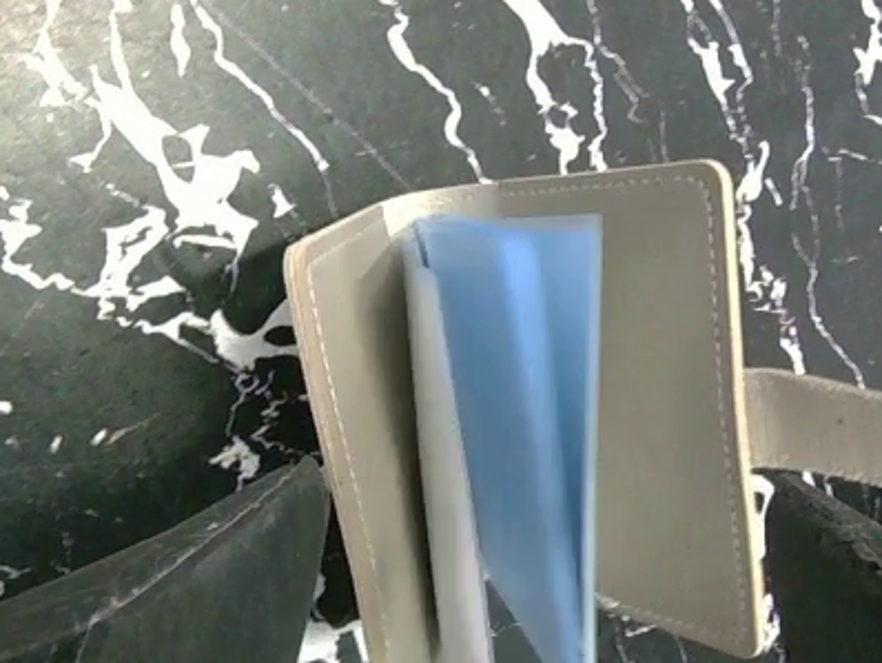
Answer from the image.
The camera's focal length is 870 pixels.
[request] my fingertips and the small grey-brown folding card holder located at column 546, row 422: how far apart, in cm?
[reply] Straight-line range from the fingertips to the small grey-brown folding card holder located at column 546, row 422: 1.5 centimeters.
